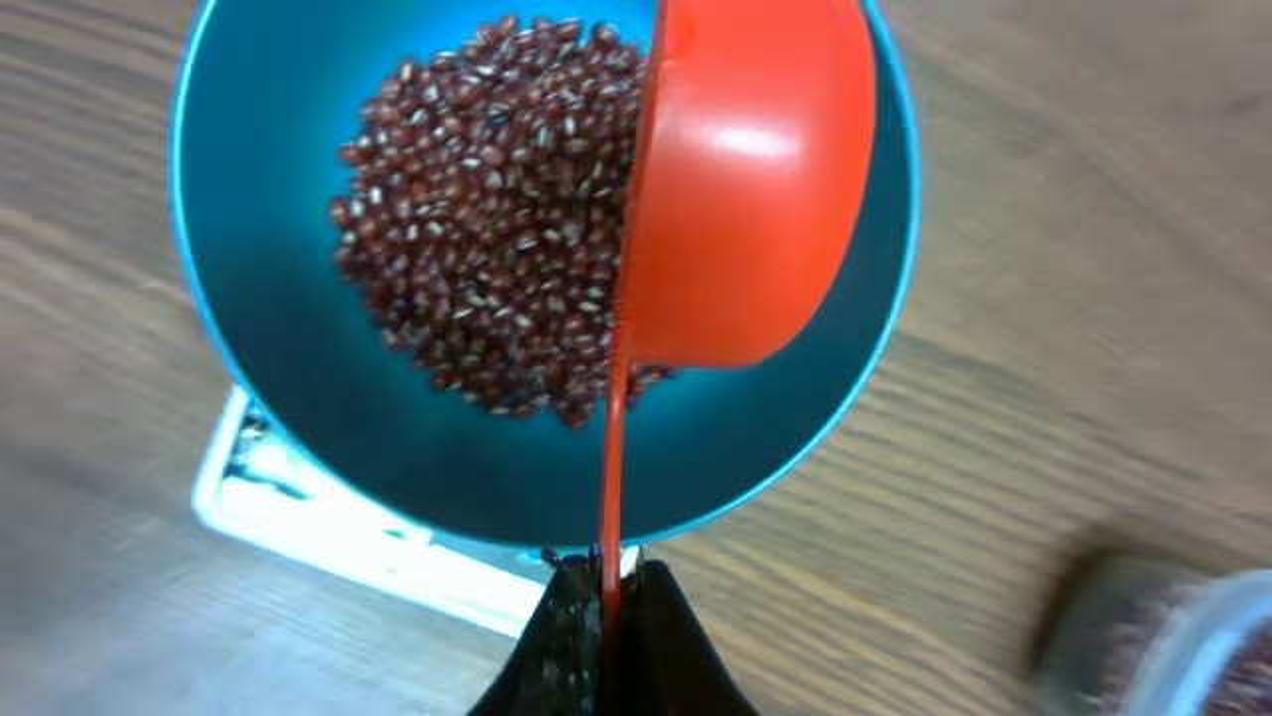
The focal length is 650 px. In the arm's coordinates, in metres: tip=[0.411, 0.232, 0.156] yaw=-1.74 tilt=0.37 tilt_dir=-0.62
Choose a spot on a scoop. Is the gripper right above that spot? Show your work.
Scoop: at (758, 120)
Going straight down, the gripper lands at: (574, 437)
Gap right in the picture ~ 0.018 m
Gap up in the picture ~ 0.068 m
Picture right, in the arm's axes = (cos(yaw), sin(yaw)) = (cos(-1.74), sin(-1.74)) = (-0.168, -0.986)
Picture up, in the arm's axes = (-sin(yaw), cos(yaw)) = (0.986, -0.168)
Move = gap right * picture right + gap up * picture up = 0.018 * (-0.168, -0.986) + 0.068 * (0.986, -0.168) = (0.064, -0.029) m
New position = tip + move = (0.411, 0.232) + (0.064, -0.029) = (0.475, 0.203) m
Length of the move = sqrt(0.064**2 + (-0.029)**2) = 0.070 m
Lined up (within 0.02 m)? 0.070 >= 0.02, so no
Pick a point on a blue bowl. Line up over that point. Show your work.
Blue bowl: at (487, 476)
Going straight down, the gripper lands at: (574, 437)
Gap right in the picture ~ -0.025 m
Gap up in the picture ~ -0.005 m
Picture right, in the arm's axes = (cos(yaw), sin(yaw)) = (cos(-1.74), sin(-1.74)) = (-0.168, -0.986)
Picture up, in the arm's axes = (-sin(yaw), cos(yaw)) = (0.986, -0.168)
Move = gap right * picture right + gap up * picture up = -0.025 * (-0.168, -0.986) + (-0.005) * (0.986, -0.168) = (-0.001, 0.025) m
New position = tip + move = (0.411, 0.232) + (-0.001, 0.025) = (0.410, 0.257) m
Length of the move = sqrt((-0.001)**2 + 0.025**2) = 0.025 m
Already lined up (within 0.02 m)? 0.025 >= 0.02, so no
